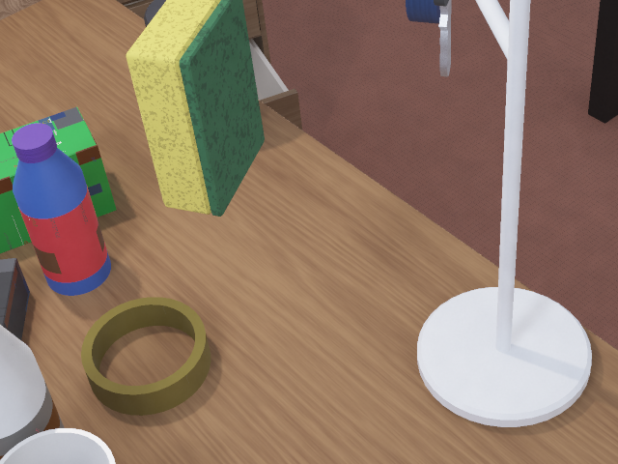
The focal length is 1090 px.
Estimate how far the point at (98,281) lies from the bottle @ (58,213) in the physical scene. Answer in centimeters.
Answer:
approx 8.3 cm
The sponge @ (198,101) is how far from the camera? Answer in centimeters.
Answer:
Depth: 54.2 cm.
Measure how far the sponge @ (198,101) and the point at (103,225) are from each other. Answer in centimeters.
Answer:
Just about 39.5 cm.
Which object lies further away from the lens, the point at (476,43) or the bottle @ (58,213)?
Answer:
The point at (476,43) is more distant.
